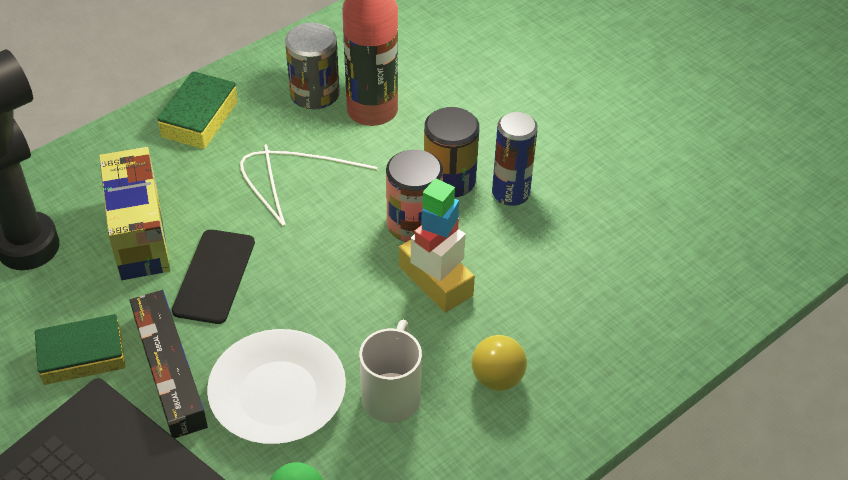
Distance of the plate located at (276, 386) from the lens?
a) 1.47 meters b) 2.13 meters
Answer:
a)
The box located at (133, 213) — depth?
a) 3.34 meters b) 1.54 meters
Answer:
b)
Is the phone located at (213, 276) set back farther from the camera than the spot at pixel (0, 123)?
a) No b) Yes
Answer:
b)
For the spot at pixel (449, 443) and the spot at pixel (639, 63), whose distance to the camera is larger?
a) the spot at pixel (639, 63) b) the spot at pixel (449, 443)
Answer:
a)
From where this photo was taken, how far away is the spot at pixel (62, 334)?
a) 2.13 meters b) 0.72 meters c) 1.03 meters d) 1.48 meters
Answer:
d)
